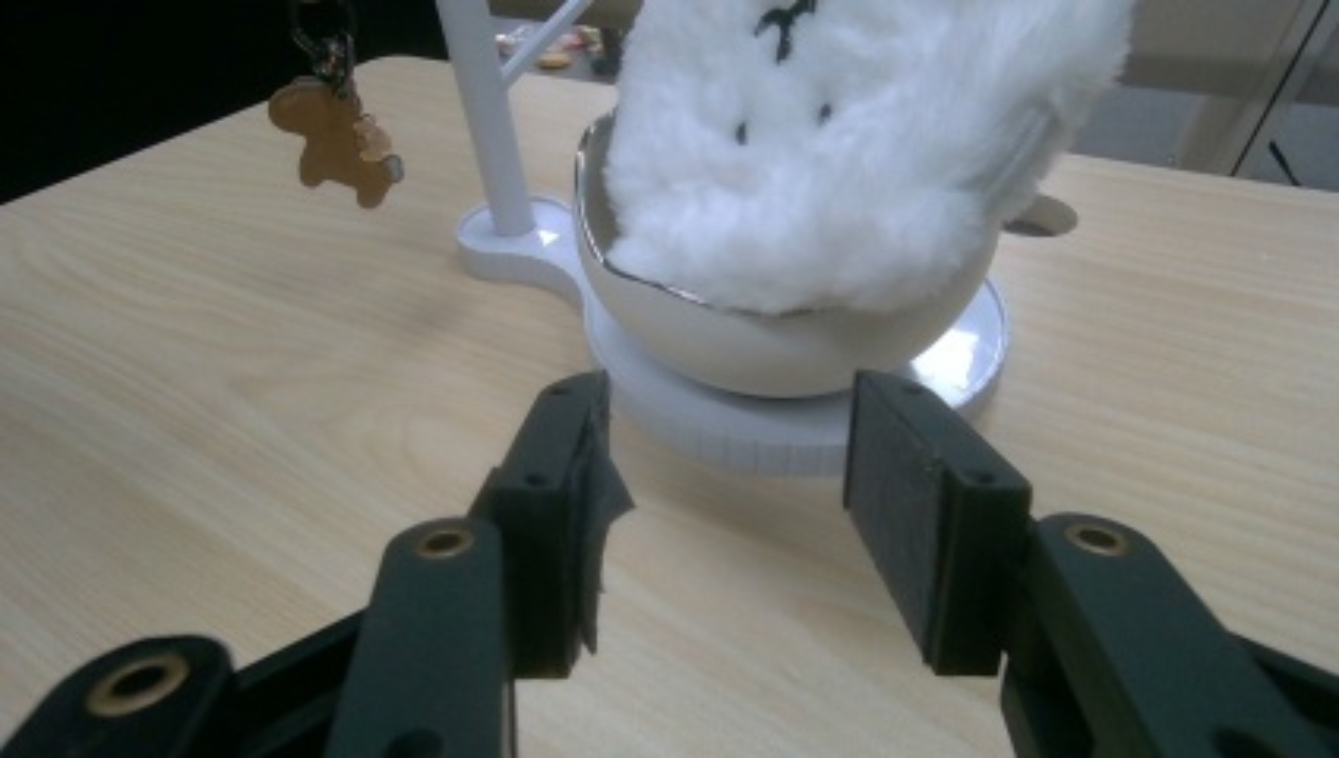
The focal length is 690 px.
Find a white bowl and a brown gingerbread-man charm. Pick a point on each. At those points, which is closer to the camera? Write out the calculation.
White bowl: at (794, 355), depth ≈ 18.9 cm
Brown gingerbread-man charm: at (352, 159), depth ≈ 26.5 cm
Comparison: 18.9 < 26.5
Closer: white bowl
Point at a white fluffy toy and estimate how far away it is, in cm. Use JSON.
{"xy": [844, 131], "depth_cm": 16.4}
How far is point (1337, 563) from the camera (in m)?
0.197
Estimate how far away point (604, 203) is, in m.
0.220
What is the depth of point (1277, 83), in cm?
119.5
